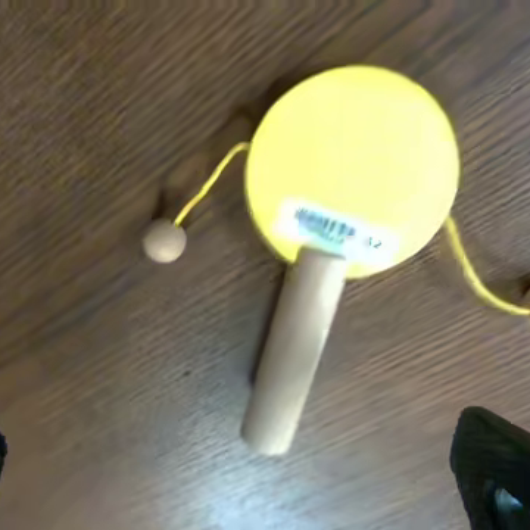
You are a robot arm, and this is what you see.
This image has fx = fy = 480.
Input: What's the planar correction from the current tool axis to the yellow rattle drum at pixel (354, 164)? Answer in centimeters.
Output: 3.0 centimeters right, then 4.4 centimeters up
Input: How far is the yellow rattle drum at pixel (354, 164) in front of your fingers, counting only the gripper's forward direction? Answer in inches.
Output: 1.6 inches
